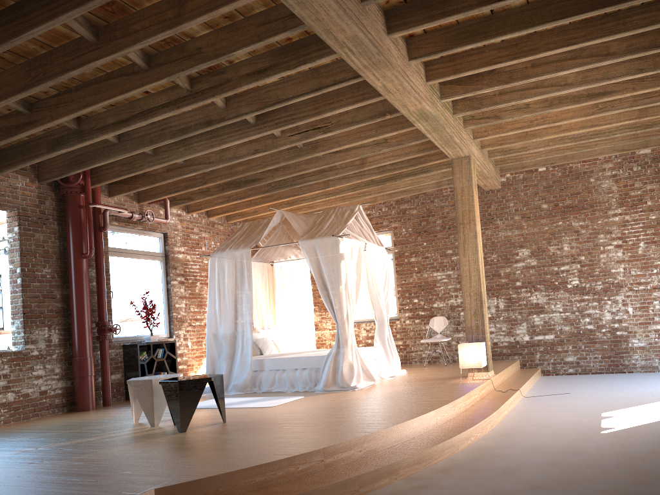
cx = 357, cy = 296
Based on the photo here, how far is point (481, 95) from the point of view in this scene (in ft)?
23.0

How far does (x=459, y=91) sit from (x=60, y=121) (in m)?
4.30

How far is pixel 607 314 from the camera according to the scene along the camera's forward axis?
9.68 metres

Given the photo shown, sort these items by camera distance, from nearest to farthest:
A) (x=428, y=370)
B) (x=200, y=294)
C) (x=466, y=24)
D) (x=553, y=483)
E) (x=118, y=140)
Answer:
(x=553, y=483) < (x=466, y=24) < (x=118, y=140) < (x=428, y=370) < (x=200, y=294)

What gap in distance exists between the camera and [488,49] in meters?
5.80

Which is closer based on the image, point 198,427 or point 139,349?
point 198,427

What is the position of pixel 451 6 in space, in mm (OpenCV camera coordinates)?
(770, -2433, 4761)

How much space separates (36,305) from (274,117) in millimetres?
3936

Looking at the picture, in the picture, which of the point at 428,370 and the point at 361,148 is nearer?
the point at 361,148

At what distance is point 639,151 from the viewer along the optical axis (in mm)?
9506

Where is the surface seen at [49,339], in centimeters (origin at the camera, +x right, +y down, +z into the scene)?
(-409, 56, 752)

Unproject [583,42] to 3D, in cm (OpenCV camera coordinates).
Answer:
(215, -244, 544)

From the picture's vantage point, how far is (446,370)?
364 inches

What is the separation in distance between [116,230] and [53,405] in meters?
2.82

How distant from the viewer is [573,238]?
9905 mm

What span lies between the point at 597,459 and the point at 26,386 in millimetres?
6642

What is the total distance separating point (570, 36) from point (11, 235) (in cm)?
697

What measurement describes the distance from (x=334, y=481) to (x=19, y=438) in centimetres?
377

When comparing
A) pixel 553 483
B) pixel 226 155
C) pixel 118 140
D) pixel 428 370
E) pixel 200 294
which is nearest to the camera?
pixel 553 483

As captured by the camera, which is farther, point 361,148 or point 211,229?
point 211,229

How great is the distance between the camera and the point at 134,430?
5.66m

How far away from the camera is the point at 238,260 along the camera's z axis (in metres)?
8.43

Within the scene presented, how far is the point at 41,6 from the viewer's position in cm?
419
